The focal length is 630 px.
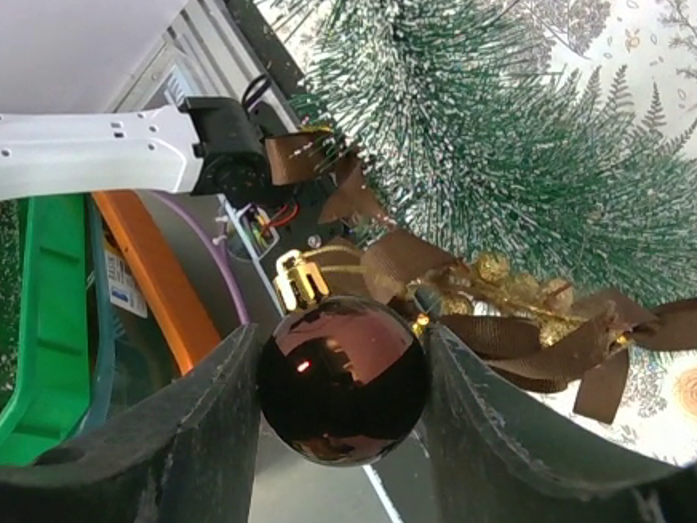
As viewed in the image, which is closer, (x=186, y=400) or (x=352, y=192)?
(x=186, y=400)

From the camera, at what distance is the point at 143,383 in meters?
0.573

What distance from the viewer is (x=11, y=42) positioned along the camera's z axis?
731mm

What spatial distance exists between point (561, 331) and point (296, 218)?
0.465m

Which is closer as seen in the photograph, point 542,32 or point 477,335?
point 477,335

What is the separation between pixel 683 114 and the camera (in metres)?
0.472

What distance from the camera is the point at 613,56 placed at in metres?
0.505

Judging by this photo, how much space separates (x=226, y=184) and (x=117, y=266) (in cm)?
16.5

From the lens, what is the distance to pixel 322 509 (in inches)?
24.11

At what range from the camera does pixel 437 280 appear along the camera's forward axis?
8.86 inches

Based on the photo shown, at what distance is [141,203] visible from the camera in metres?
0.737

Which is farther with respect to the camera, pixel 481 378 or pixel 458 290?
pixel 458 290

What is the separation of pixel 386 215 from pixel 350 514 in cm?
44.4

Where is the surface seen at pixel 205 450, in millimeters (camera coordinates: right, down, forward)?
(-17, 22, 75)

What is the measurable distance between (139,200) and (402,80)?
0.608 meters

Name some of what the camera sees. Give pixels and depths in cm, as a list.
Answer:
- ribbon (568, 360): 21.2 cm
- glossy dark brown bauble (344, 376): 13.0 cm

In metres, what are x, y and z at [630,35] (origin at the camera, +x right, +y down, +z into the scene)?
(0.227, -0.181, 0.499)

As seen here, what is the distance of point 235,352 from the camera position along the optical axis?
4.98 inches
